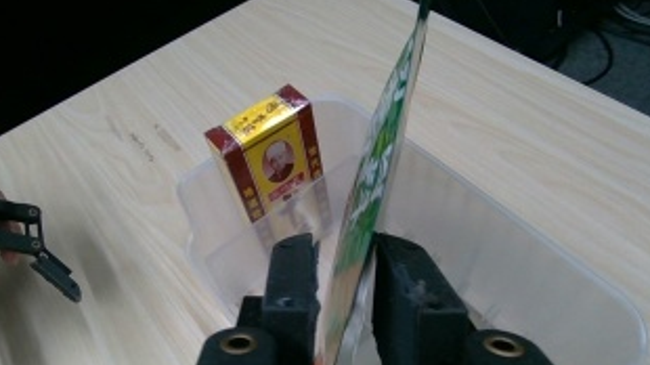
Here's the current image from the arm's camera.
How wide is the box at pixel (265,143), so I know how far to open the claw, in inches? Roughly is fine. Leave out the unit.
2

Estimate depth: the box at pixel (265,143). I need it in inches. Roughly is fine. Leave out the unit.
10

